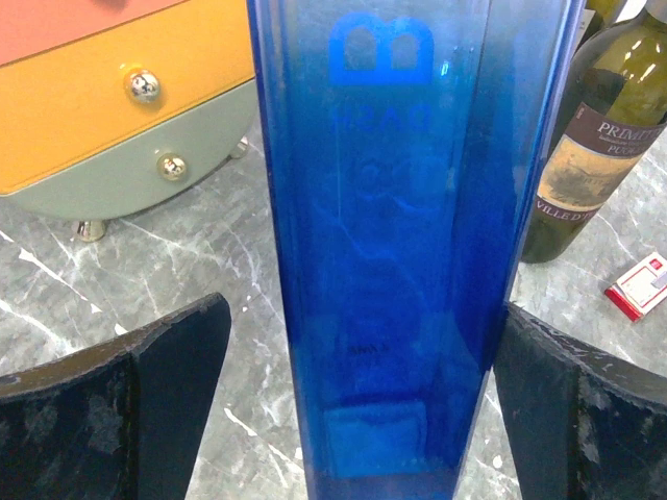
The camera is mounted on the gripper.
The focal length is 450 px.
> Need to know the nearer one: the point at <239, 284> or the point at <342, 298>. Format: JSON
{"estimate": "point at <342, 298>"}
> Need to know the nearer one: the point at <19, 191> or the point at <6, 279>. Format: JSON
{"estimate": "point at <19, 191>"}
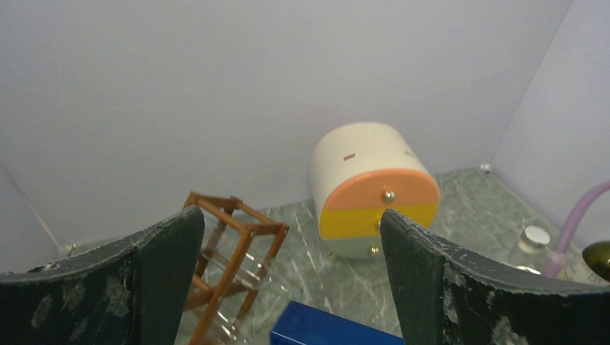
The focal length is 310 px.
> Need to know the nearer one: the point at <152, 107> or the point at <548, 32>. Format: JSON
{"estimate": "point at <152, 107>"}
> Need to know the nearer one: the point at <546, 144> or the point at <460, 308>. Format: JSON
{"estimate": "point at <460, 308>"}
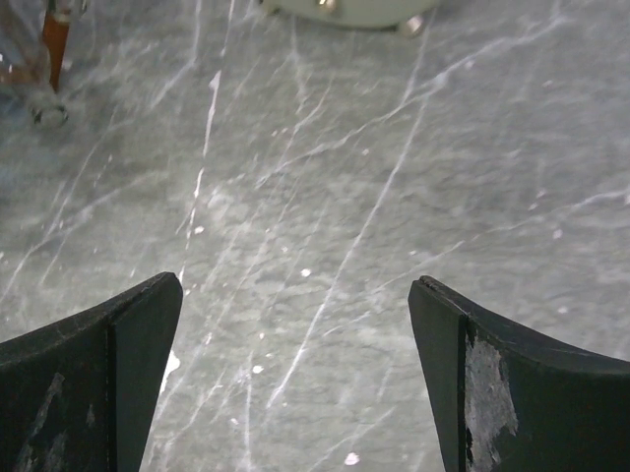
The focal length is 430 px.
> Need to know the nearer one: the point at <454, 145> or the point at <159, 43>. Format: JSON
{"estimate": "point at <454, 145>"}
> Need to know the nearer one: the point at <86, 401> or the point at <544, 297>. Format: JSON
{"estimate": "point at <86, 401>"}
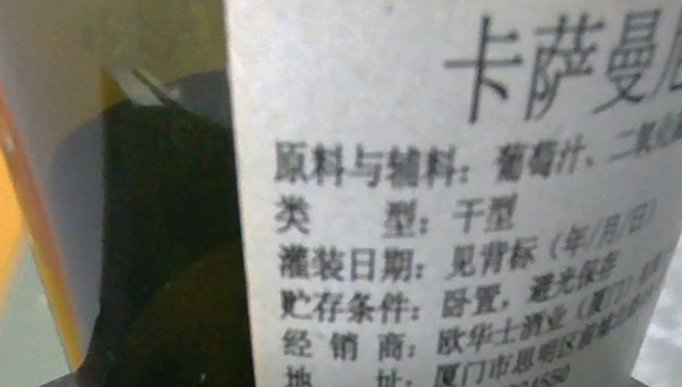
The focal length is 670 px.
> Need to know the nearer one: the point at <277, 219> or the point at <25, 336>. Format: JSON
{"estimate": "point at <277, 219>"}
